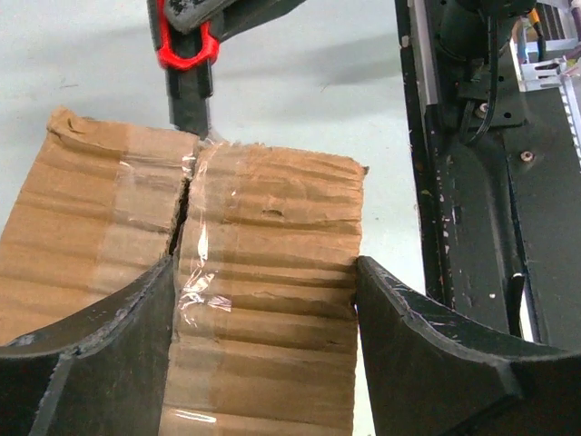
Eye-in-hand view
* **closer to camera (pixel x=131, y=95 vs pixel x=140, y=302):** pixel x=140, y=302
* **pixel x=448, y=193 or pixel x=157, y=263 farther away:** pixel x=448, y=193
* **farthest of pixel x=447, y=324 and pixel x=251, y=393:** pixel x=251, y=393
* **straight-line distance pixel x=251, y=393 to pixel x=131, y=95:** 41.1 cm
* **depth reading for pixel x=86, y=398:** 6.8 cm
